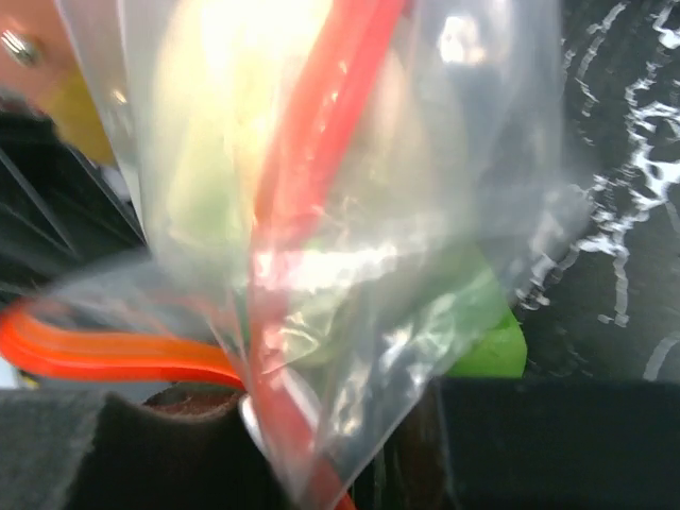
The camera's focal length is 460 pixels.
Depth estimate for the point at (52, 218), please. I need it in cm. 13.1 centimeters.
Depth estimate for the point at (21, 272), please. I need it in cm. 11.4 centimeters.
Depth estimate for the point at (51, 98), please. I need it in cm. 36.7 centimeters.
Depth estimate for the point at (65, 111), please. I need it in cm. 37.7 centimeters.
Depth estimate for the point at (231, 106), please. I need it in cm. 8.5 centimeters.
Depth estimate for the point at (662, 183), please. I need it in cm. 24.9 centimeters.
